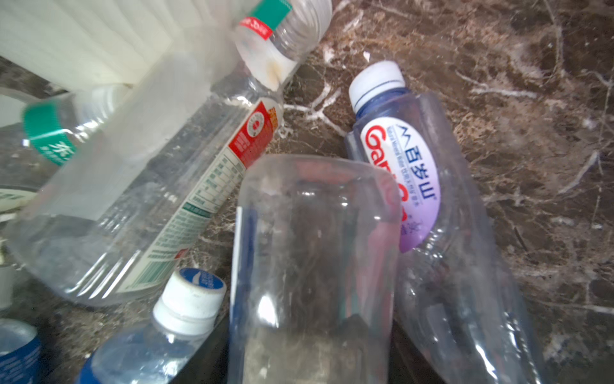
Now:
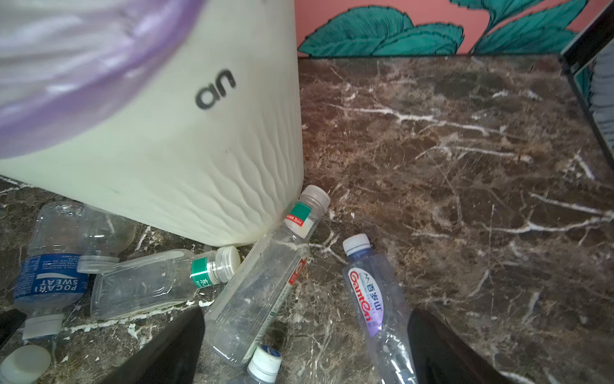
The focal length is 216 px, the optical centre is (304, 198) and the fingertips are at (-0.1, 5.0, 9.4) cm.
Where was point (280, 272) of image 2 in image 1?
[215, 125]
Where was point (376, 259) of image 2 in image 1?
[427, 101]
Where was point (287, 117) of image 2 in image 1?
out of view
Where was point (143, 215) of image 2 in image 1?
out of view
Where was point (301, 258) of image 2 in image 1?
[259, 100]
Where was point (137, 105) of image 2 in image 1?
out of view
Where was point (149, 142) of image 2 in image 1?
out of view
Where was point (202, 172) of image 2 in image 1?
out of view
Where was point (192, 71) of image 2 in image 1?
out of view
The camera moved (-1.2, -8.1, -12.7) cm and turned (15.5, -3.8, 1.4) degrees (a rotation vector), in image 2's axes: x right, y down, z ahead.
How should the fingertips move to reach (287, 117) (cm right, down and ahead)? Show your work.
In image 1: out of view, so can't triangulate
Depth by eye ≈ 18.3 cm
Right of the camera ≈ -1.4 cm
Down from the camera ≈ -6.4 cm
Offset = (right, down, depth) - fingertips = (-1.4, -6.4, 18.3) - (-0.1, 5.0, 9.4) = (-1.3, -11.4, 8.9) cm
If I closed now, would that point be between the fingertips? no
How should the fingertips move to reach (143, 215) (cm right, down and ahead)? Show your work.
In image 1: out of view, so can't triangulate
Depth by eye ≈ 16.9 cm
Right of the camera = (x - centre x) × depth / focal length = (143 - 304) × 16.9 / 216 = -12.6 cm
Down from the camera = (y - centre y) × depth / focal length = (215 - 198) × 16.9 / 216 = 1.3 cm
Offset = (right, down, depth) - fingertips = (-12.6, 1.3, 16.9) - (-0.1, 5.0, 9.4) = (-12.5, -3.7, 7.5) cm
If I closed now, would that point be between the fingertips? no
